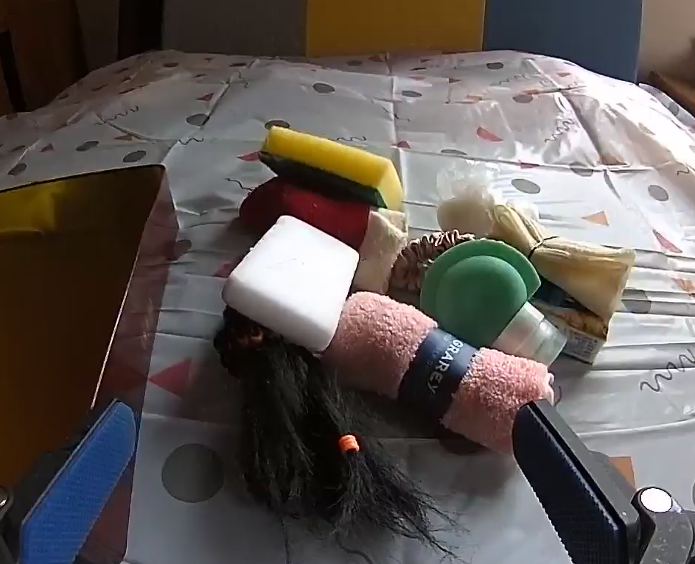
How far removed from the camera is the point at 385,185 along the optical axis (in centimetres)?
30.6

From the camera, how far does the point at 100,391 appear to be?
161 mm

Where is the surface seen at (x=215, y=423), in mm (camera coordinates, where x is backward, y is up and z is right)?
(-215, -72, -66)

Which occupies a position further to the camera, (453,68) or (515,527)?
(453,68)

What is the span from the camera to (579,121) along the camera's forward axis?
511mm

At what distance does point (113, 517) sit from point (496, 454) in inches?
7.18

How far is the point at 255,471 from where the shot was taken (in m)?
0.178

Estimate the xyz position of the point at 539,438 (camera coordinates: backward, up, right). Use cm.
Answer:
(-9.5, -3.7, 4.5)

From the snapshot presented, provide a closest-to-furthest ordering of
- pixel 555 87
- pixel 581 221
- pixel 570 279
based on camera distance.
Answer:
1. pixel 570 279
2. pixel 581 221
3. pixel 555 87

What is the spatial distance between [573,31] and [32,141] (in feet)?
3.337

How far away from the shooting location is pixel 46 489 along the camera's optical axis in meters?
0.065

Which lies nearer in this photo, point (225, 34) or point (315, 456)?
point (315, 456)

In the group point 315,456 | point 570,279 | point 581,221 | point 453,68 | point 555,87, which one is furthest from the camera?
point 453,68

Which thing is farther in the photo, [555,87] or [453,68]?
[453,68]

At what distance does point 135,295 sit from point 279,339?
0.081m

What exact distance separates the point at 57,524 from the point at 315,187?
11.04 inches

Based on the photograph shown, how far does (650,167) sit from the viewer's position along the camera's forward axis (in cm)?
44.2

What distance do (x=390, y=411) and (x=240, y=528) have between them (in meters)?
0.097

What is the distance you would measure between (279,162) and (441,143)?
0.812ft

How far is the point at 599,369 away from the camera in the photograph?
10.02 inches

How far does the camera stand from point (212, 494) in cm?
18.5

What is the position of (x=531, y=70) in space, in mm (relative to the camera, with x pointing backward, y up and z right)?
(-643, 344, 308)

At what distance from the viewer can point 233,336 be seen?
221 millimetres
